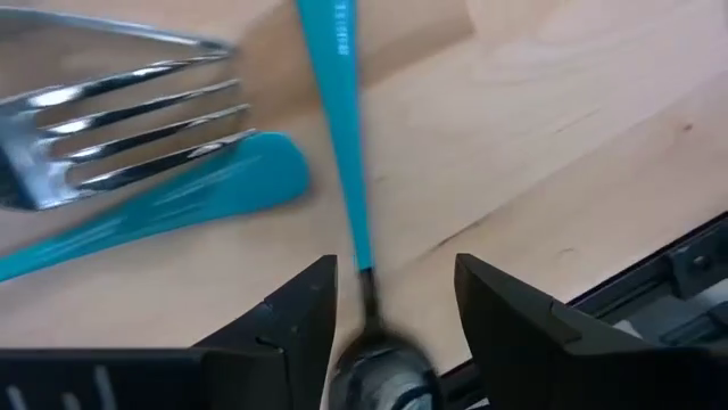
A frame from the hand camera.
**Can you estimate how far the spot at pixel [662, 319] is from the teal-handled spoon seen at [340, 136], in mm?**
137 millimeters

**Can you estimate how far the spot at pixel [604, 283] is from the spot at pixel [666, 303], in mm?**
25 millimeters

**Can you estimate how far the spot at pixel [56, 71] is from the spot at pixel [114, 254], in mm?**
50 millimeters

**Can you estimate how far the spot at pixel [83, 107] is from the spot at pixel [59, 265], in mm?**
48 millimeters

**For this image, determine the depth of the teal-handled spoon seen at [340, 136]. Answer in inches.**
4.0 inches

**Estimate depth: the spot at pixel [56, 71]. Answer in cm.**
8.6 centimeters

